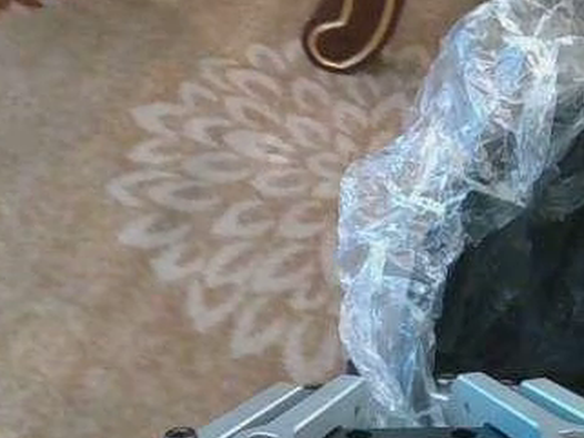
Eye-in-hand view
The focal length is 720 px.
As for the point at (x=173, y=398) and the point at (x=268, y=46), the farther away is the point at (x=268, y=46).
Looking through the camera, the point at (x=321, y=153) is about 693mm away.
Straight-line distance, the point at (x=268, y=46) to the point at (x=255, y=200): 231mm.
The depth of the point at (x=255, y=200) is 646mm.
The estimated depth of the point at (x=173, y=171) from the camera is 660mm.
